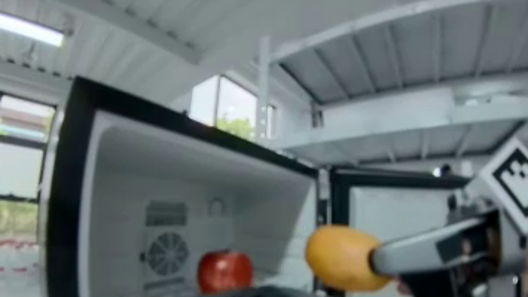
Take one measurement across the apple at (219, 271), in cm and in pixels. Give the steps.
Real size ≈ 7.3 cm
Edge pixels: (197, 275), (251, 266)
Size in pixels = √((251 - 197)² + (275 - 266)²) = 55 px
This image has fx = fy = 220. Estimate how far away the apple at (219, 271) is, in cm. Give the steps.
Distance = focal length · real size / size in pixels = 220 · 7.3 / 55 = 29.2 cm
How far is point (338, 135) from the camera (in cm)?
71.2
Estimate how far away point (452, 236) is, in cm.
13.9
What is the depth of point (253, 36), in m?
1.899
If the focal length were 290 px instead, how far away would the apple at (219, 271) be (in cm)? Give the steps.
Distance = focal length · real size / size in pixels = 290 · 7.3 / 55 = 38.5 cm
